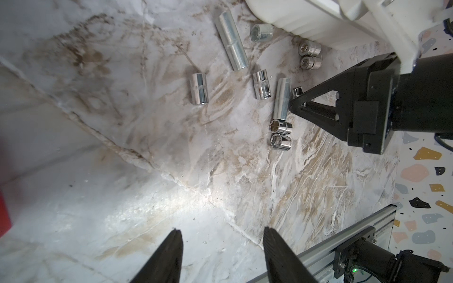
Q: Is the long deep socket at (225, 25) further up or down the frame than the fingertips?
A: up
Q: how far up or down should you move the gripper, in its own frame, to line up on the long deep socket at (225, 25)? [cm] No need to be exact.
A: 12 centimetres up
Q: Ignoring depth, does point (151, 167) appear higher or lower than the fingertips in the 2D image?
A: higher
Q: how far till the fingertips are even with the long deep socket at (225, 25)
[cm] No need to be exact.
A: ~12 centimetres
